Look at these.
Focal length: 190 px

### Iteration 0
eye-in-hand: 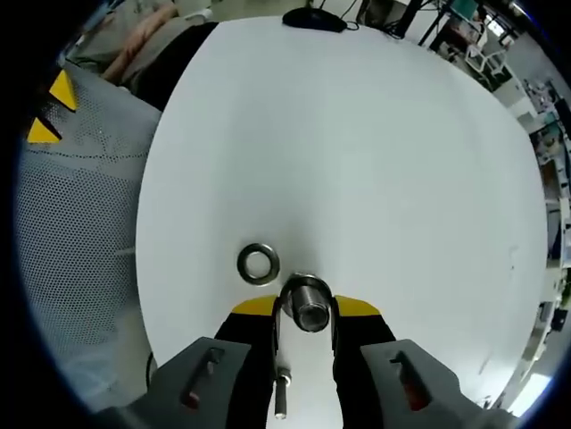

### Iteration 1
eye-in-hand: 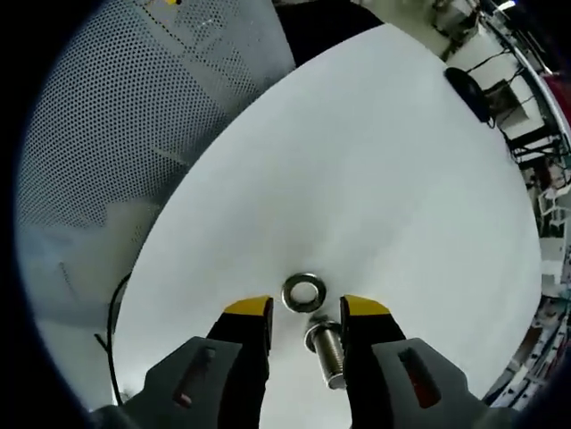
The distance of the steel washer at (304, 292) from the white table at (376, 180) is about 4.5 in.
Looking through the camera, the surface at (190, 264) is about 5.6 in away.
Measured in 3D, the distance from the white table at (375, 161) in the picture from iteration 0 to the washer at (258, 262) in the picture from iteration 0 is 5.8 in.
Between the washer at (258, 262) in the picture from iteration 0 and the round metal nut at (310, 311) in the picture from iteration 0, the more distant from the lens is the washer.
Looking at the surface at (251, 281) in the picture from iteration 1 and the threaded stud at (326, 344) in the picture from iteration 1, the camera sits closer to the threaded stud at (326, 344) in the picture from iteration 1.
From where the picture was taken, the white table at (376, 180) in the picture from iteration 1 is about 6.1 in away.
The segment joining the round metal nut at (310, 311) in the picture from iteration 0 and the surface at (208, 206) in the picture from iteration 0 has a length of 5.0 in.
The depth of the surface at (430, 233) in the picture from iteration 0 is 6.6 in.
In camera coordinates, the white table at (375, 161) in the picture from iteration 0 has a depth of 6.8 in.
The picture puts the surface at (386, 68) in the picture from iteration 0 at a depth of 7.9 in.
